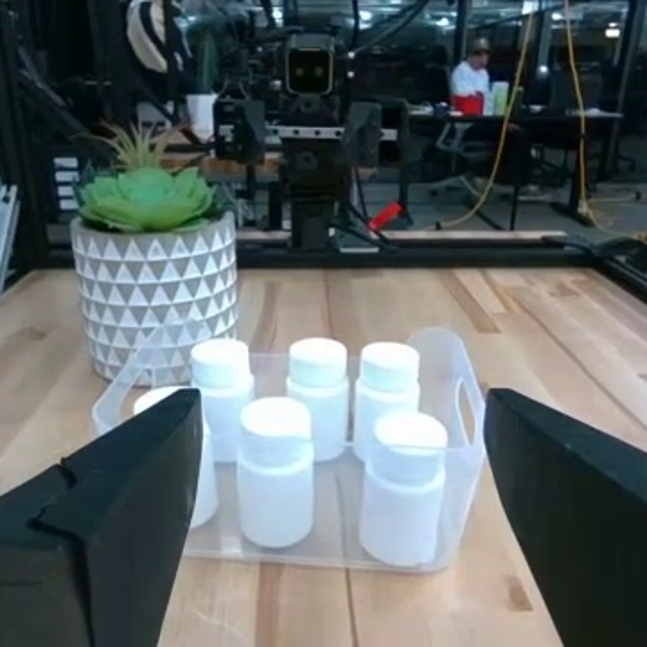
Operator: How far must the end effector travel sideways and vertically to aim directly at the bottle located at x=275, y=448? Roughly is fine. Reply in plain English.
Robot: Depth aside, aligning with the bottle located at x=275, y=448 needs a move of 2 centimeters left and 9 centimeters down.
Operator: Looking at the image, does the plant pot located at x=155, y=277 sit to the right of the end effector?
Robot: no
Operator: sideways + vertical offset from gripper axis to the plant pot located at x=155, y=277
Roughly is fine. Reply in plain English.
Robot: The in-plane displacement from the gripper axis to the plant pot located at x=155, y=277 amounts to 12 centimeters left and 6 centimeters down.
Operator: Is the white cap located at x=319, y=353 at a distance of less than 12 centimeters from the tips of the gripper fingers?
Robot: no
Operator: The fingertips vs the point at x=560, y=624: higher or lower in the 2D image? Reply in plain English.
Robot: The fingertips are higher in the 2D image.
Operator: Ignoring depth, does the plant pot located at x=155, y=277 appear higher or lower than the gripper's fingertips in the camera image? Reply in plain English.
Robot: In the camera image, the plant pot located at x=155, y=277 appears higher than the gripper's fingertips.
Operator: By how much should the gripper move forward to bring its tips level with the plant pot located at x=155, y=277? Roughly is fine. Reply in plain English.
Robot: The approach-axis offset between the TCP and the plant pot located at x=155, y=277 is 32 centimeters.
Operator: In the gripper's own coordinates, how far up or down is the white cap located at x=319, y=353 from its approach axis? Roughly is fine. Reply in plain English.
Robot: The gripper's vertical error to the white cap located at x=319, y=353, expressed in its own frame, is 8 centimeters down.
